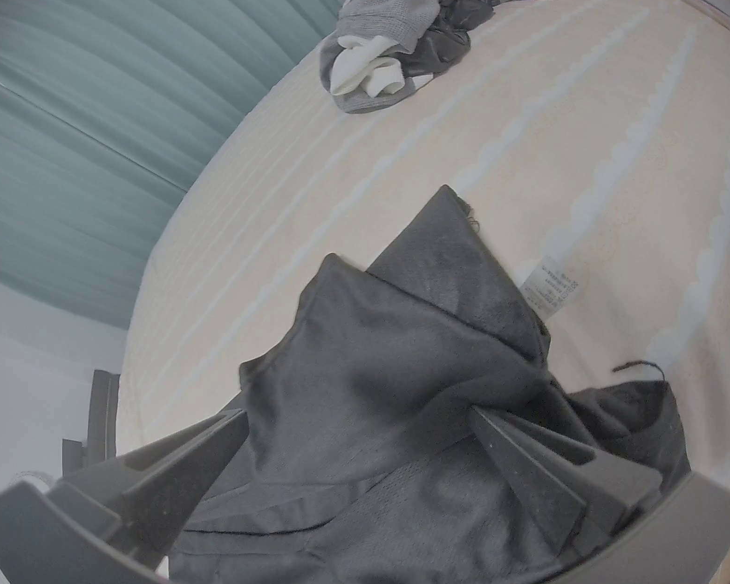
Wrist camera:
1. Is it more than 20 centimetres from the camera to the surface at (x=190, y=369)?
Yes
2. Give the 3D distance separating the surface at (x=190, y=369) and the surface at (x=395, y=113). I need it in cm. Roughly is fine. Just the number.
42
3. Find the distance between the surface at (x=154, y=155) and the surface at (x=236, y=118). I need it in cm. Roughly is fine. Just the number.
53
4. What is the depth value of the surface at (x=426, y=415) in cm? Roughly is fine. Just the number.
10
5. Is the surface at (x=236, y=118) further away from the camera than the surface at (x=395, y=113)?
Yes
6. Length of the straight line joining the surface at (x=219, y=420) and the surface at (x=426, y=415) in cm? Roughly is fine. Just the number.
9
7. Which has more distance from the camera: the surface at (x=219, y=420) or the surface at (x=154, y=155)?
surface at (x=154, y=155)
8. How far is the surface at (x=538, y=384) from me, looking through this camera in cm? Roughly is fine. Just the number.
8
